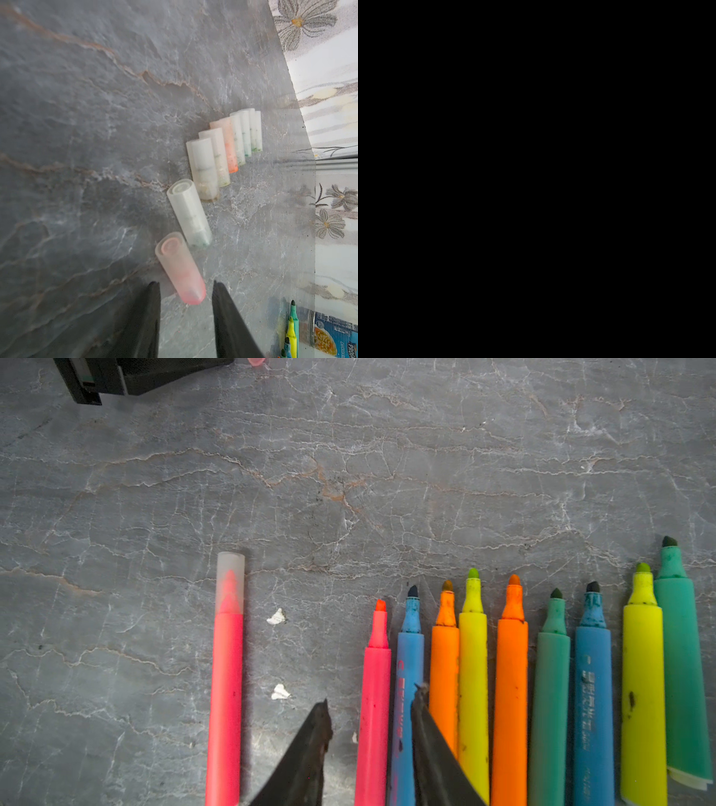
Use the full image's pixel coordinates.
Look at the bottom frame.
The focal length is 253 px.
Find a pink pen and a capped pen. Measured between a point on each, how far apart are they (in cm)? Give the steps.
Pink pen: at (374, 668), depth ≈ 13.6 cm
Capped pen: at (226, 687), depth ≈ 13.9 cm
Offset across the image ≈ 8.1 cm
Depth offset = 13.9 - 13.6 = 0.3 cm
Total distance = √(offset across the image² + depth offset²) = √(8.1² + 0.3²) = 8.1 cm
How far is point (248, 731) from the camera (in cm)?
14.3
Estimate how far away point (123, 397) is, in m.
0.202
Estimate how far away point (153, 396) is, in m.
0.201
